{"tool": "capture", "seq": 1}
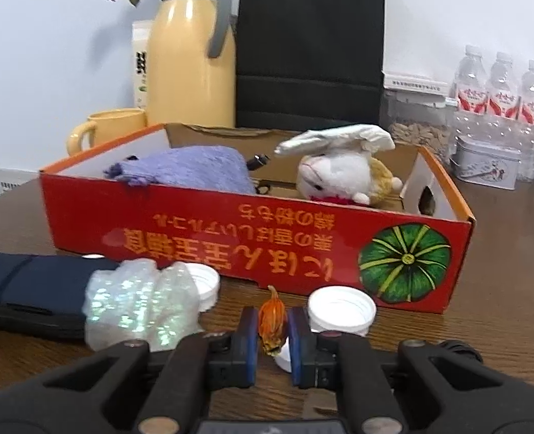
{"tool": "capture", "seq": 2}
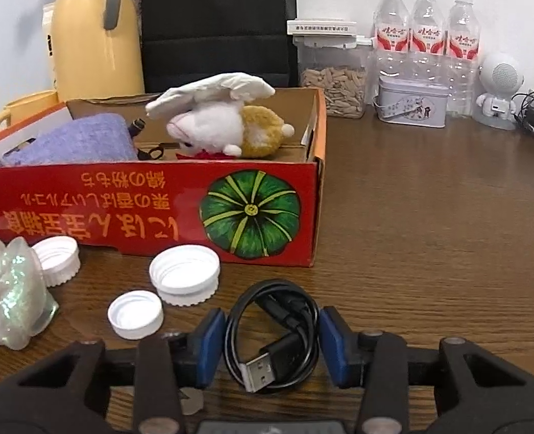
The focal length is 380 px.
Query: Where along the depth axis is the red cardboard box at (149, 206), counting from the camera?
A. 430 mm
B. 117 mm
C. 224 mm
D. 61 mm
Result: C.
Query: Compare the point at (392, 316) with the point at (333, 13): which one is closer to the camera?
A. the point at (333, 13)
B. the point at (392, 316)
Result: B.
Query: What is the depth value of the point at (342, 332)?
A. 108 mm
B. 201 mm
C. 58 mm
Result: A.
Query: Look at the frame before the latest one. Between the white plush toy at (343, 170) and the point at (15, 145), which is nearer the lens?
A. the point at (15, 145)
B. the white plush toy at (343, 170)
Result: B.
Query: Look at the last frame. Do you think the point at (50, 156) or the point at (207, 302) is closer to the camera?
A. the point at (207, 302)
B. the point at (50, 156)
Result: A.
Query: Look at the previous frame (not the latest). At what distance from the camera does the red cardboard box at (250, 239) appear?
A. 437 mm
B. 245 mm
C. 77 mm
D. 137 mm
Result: B.
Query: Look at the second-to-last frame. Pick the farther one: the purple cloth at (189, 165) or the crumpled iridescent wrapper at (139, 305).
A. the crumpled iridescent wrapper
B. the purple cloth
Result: B.
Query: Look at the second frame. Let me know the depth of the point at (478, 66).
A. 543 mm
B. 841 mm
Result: A.
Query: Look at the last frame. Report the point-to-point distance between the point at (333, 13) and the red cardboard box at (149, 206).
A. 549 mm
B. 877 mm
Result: A.
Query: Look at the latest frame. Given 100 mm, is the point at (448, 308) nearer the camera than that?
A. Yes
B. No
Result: B.
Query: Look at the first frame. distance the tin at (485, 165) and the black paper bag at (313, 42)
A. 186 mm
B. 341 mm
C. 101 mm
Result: B.
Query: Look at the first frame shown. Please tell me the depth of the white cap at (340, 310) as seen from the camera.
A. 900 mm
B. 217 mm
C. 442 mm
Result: B.
